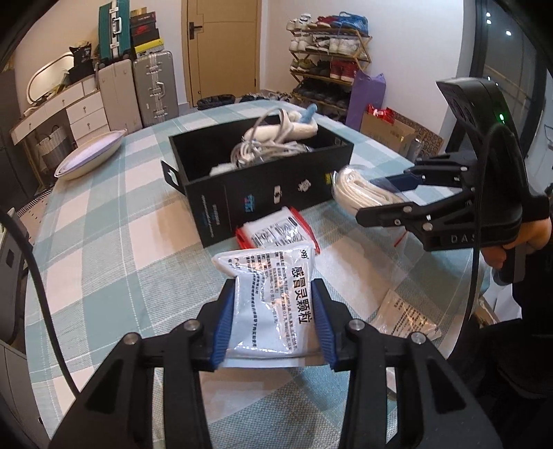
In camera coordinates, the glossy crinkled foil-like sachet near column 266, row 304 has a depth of 4.5 inches.
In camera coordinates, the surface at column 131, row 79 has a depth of 42.8 inches.
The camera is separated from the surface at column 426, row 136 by 42.1 inches.
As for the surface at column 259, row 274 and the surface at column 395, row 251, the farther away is the surface at column 395, row 251.
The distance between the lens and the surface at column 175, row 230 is 8.3 inches.
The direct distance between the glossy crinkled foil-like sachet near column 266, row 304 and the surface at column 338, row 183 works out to 5.2 inches.
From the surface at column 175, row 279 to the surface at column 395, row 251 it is 8.8 inches.
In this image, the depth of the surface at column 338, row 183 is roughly 7.6 inches.
